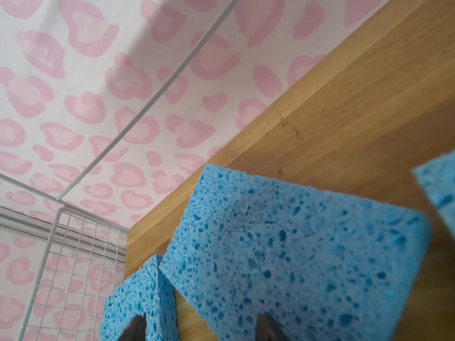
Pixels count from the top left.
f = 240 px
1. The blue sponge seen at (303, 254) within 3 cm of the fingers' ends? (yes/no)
No
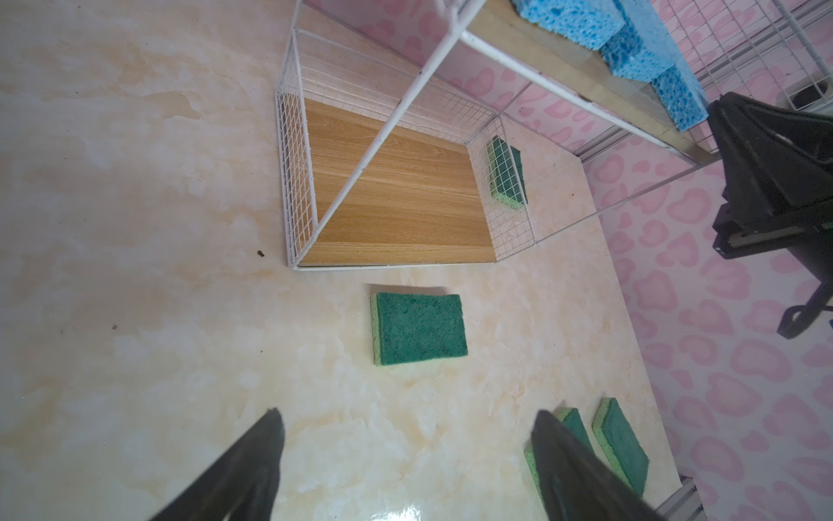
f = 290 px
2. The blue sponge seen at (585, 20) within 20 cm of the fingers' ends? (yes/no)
Yes
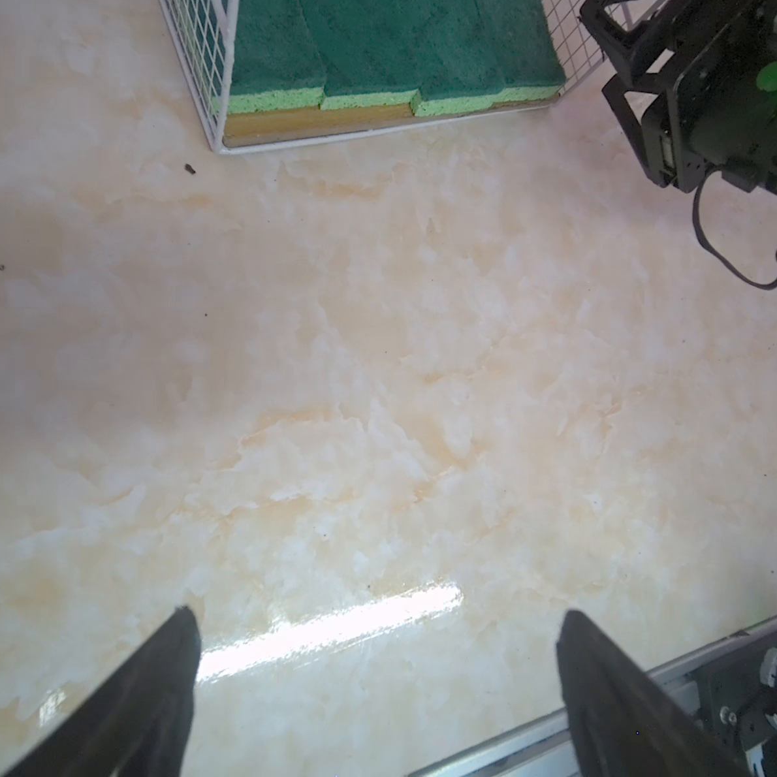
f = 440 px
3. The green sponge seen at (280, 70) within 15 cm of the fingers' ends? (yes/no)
No
